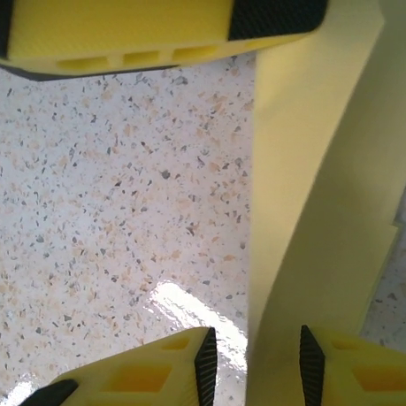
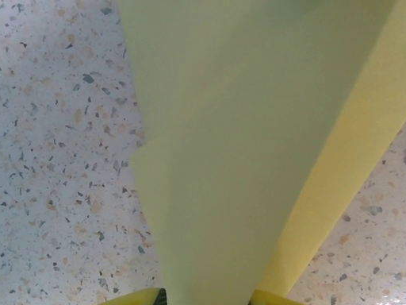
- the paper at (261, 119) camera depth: 4 in
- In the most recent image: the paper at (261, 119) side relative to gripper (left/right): Right
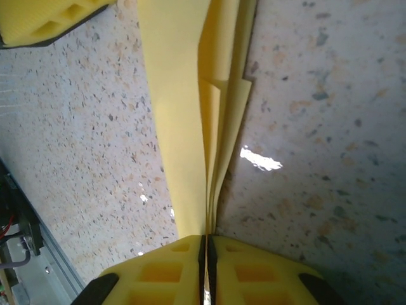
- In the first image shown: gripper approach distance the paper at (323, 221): 1 in
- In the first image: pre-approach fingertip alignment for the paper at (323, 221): 1 in to the right / 1 in up
